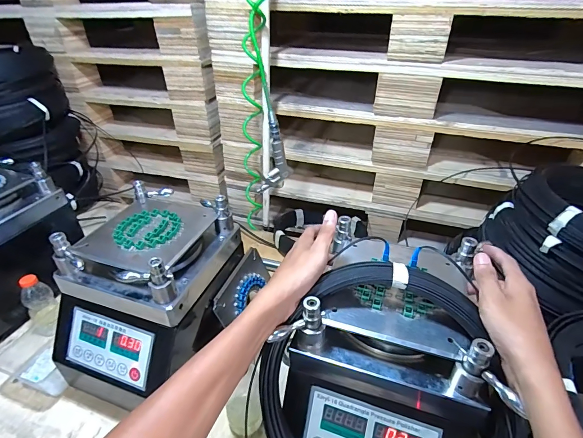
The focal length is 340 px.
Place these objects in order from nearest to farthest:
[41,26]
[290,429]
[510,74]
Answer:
[290,429] < [510,74] < [41,26]

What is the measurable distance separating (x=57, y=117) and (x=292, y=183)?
0.748m

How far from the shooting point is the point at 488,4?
0.662 metres

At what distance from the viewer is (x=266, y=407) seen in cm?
38.8

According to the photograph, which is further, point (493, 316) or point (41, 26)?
point (41, 26)

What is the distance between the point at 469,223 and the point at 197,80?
0.852 m

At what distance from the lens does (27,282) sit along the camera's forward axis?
2.142 feet

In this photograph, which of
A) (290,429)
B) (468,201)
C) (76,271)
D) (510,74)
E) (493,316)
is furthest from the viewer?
(468,201)

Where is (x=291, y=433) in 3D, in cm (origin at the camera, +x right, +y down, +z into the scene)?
(0.0, 27.0, 42.4)

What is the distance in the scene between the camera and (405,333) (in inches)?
14.85

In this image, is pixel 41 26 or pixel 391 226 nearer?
pixel 391 226

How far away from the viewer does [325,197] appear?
39.59 inches

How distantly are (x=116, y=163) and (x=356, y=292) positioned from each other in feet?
3.913

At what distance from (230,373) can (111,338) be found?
29.1 cm

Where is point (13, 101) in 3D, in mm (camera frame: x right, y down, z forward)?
(-769, -326, 927)

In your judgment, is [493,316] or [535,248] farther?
[535,248]

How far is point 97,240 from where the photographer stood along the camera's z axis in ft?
1.743

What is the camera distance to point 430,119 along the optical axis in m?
0.802

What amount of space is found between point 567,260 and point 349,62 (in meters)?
0.583

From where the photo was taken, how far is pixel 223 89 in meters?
0.931

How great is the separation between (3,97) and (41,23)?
0.344 meters

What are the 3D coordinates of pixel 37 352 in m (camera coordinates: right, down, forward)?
(-0.506, 0.265, 0.669)

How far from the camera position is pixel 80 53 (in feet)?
3.619
